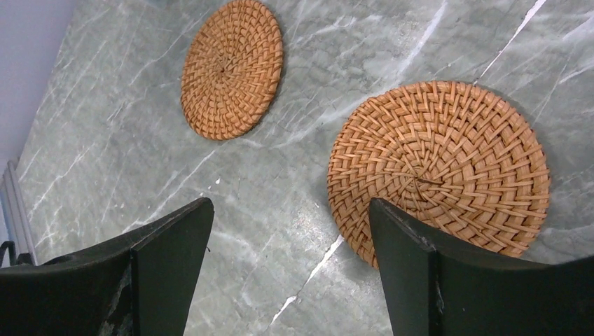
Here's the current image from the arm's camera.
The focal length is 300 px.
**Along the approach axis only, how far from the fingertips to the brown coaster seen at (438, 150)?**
1.6 centimetres more.

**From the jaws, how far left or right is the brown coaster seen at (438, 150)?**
From here, 6.9 centimetres to the right.

